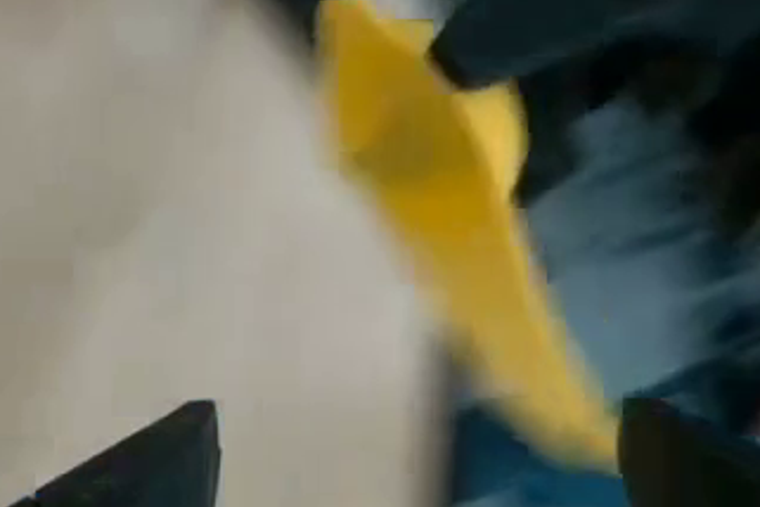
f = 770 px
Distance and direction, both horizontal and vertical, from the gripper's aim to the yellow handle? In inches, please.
right by 0.4 inches; up by 1.2 inches
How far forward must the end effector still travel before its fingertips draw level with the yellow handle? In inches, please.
about 3.0 inches
